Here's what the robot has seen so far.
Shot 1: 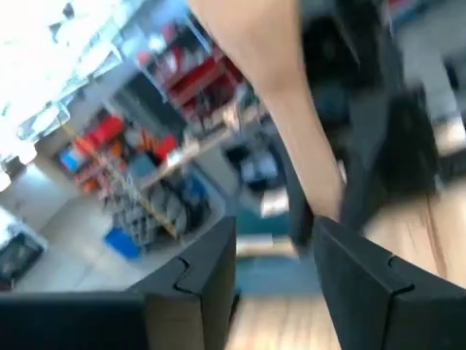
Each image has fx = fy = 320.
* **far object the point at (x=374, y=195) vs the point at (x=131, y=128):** The point at (x=131, y=128)
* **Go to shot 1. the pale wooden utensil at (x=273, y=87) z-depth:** 0.13 meters
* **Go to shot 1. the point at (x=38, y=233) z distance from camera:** 3.94 meters
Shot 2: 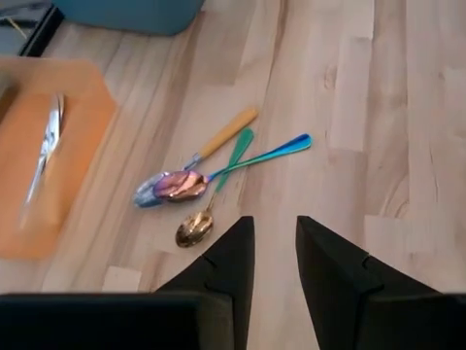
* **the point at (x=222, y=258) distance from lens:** 0.07 meters
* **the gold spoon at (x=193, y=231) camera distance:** 0.35 meters
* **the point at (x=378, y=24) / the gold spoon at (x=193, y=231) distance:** 0.41 meters
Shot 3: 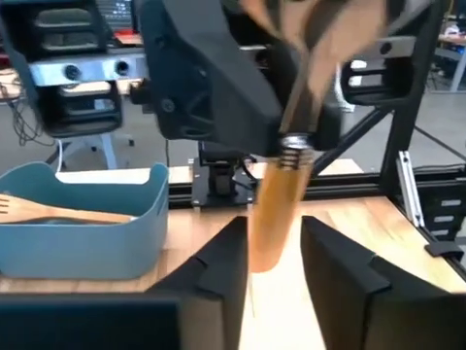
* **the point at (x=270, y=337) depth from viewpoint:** 0.40 meters
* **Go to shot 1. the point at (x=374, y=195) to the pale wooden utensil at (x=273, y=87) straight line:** 0.07 meters
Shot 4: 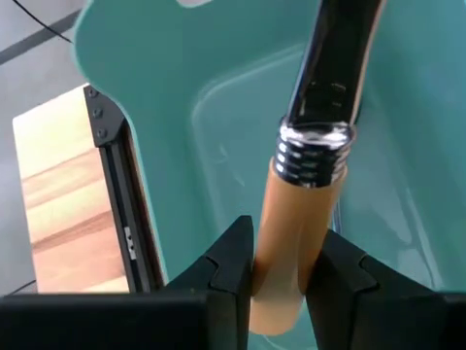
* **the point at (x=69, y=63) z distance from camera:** 1.38 meters
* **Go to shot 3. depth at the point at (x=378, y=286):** 0.06 meters
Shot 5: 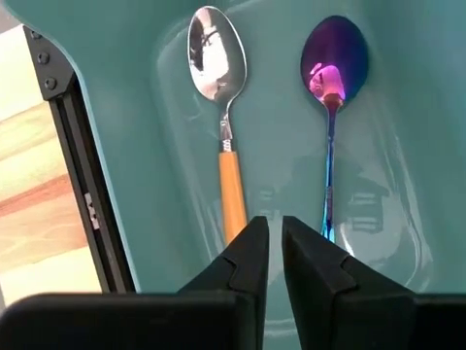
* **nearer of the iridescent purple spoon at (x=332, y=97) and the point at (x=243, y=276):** The point at (x=243, y=276)
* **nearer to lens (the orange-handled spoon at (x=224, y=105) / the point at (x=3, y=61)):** The orange-handled spoon at (x=224, y=105)
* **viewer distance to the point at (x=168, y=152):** 0.23 meters
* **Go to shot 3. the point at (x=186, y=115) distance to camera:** 0.13 meters
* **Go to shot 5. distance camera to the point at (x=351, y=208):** 0.21 meters
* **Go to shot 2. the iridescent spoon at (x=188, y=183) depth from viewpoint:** 0.37 meters
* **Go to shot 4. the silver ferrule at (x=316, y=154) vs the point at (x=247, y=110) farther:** The point at (x=247, y=110)
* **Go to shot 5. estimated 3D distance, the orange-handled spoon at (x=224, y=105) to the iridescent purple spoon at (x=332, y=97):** 0.08 meters
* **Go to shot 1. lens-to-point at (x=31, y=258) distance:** 3.85 meters
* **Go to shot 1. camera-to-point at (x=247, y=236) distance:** 0.72 meters
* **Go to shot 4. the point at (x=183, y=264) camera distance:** 0.20 meters
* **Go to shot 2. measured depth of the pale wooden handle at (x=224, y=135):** 0.41 meters
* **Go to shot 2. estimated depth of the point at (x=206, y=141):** 0.42 meters
